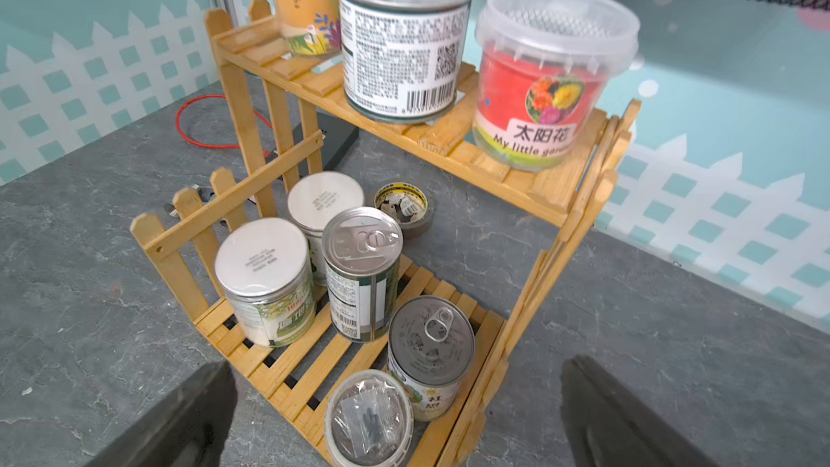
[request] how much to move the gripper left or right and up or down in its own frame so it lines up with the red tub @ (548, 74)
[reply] It's 6.3 cm right and 6.2 cm up.
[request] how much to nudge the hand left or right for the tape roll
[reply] Close to 0.8 cm right.
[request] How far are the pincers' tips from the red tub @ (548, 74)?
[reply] It's 12.6 cm.
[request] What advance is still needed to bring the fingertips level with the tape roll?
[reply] Close to 40.6 cm.
